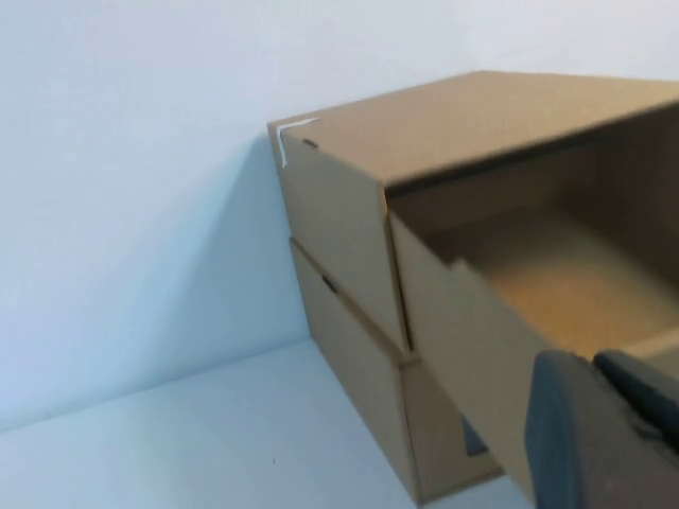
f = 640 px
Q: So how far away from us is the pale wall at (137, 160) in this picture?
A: It's about 25.4 in away.
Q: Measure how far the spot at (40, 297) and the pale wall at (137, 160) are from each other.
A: Roughly 6.9 in.
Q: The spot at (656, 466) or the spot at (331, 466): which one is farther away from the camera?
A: Probably the spot at (331, 466).
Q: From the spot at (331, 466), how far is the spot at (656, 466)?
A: Around 20.5 in.
